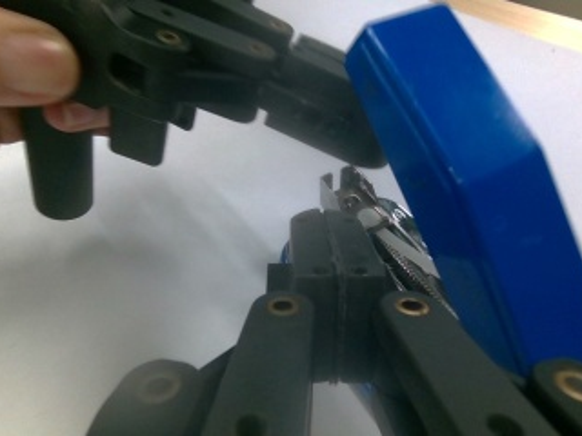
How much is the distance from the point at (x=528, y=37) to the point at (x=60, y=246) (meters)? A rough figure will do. Roughly 0.34 meters.
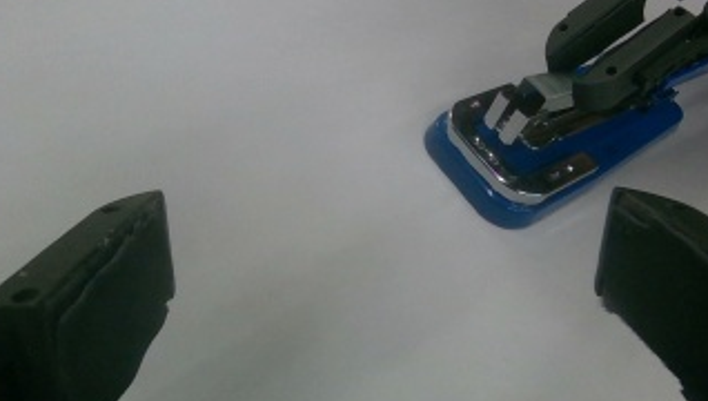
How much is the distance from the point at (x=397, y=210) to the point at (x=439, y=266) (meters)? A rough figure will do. Roughly 0.03 meters.
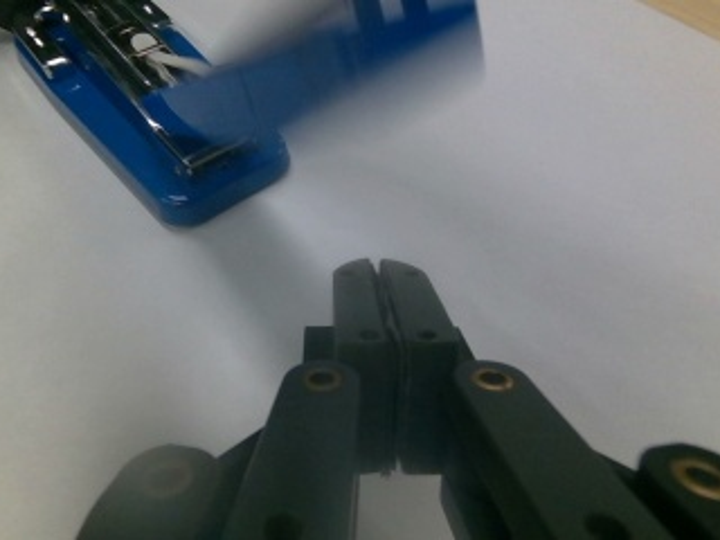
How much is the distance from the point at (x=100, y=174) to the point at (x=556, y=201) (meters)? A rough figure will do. Roughly 0.16 meters.
